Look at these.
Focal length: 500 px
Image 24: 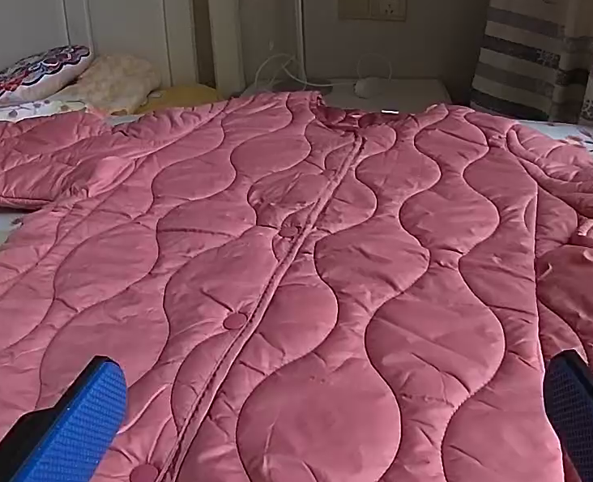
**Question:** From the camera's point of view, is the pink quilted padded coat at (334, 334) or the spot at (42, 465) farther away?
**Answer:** The pink quilted padded coat at (334, 334).

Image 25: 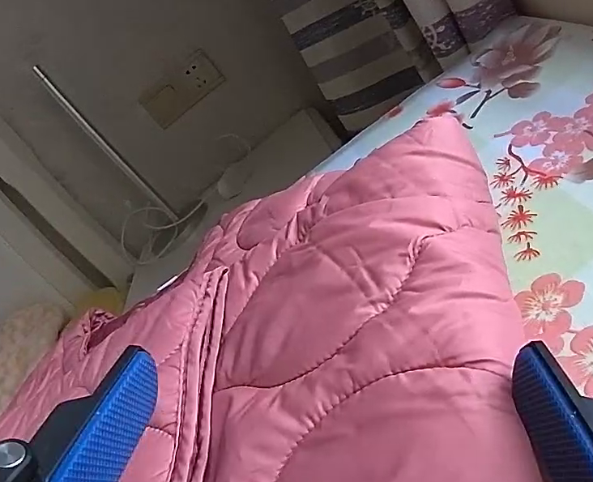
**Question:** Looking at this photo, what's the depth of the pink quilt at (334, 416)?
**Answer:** 13.9 cm.

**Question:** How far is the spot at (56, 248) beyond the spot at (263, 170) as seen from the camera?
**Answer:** 16.2 cm.

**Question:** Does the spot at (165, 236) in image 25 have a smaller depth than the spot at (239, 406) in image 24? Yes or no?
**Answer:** No.

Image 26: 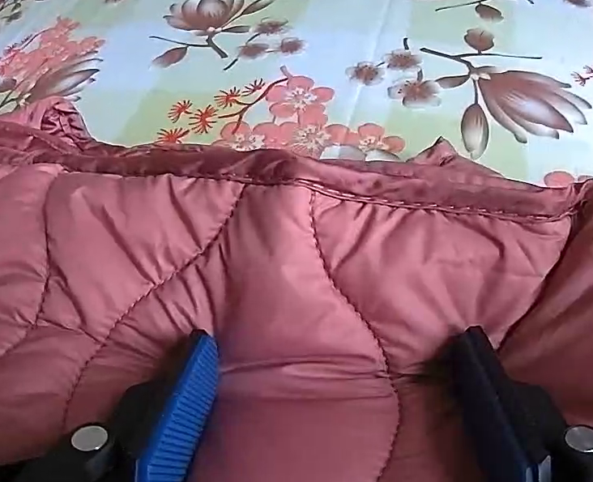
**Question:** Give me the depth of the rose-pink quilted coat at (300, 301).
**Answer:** 11.8 cm.

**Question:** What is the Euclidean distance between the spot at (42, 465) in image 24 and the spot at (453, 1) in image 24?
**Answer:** 134.5 cm.

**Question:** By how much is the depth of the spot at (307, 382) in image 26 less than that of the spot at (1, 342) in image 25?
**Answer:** 93.6 cm.

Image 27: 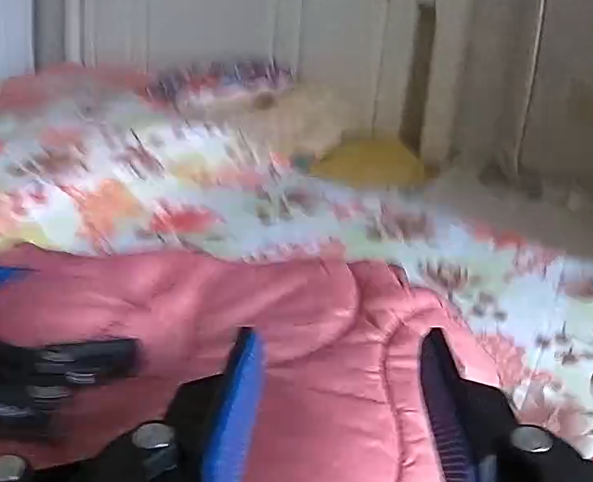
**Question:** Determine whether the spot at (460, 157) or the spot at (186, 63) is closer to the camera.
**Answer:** The spot at (460, 157).

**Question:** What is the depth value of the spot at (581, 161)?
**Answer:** 102.7 cm.

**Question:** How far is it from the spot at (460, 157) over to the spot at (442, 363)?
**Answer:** 117.5 cm.

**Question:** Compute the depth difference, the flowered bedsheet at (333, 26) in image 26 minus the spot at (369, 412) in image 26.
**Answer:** 13.2 cm.

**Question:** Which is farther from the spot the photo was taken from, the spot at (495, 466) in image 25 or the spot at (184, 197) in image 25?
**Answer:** The spot at (184, 197) in image 25.

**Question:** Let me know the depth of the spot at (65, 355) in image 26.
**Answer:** 12.9 cm.

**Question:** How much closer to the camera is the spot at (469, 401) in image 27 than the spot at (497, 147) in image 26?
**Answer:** 10.2 cm.

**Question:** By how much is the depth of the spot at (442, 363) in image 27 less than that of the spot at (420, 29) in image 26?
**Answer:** 14.0 cm.

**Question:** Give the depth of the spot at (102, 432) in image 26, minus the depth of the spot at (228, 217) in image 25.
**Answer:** -28.5 cm.

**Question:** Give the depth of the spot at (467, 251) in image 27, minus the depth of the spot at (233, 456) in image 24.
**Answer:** 25.2 cm.

